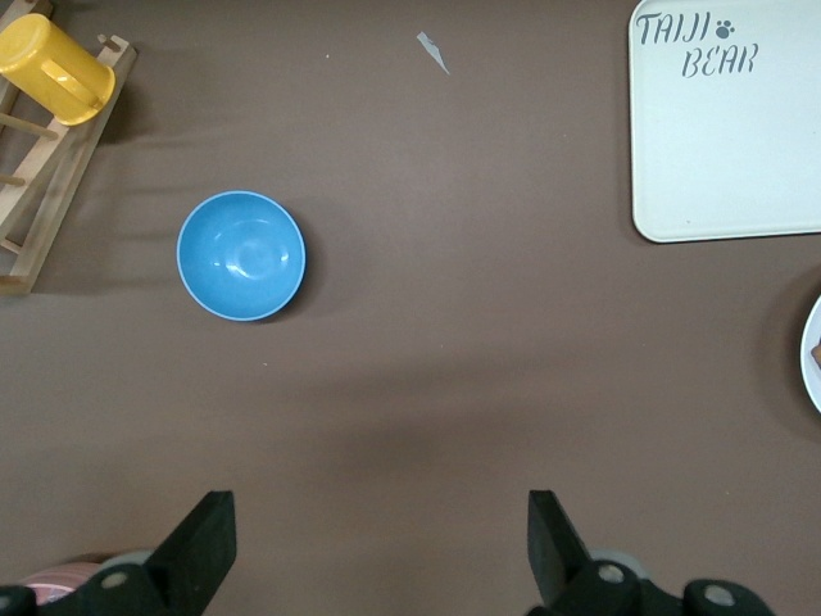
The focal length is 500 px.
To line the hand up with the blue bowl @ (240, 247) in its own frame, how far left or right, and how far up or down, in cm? left 18.3 centimeters; up 10.2 centimeters
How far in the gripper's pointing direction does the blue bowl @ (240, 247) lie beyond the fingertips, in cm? approximately 39.4 centimeters
